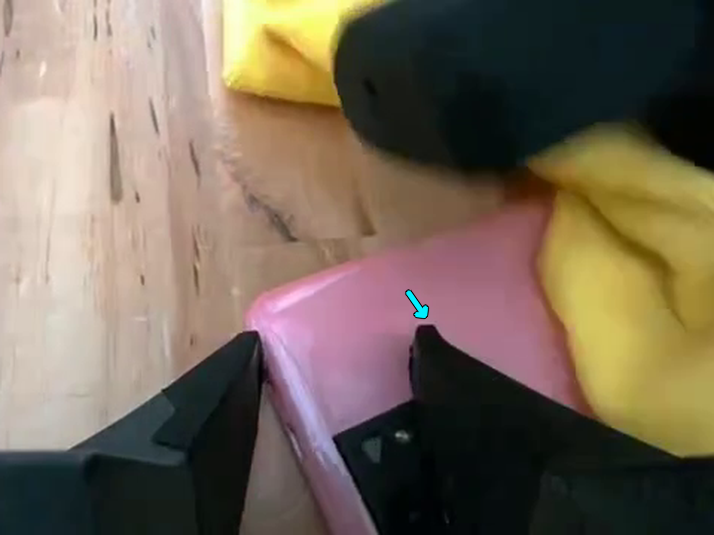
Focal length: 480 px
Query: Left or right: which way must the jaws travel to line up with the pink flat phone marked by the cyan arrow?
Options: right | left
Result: right
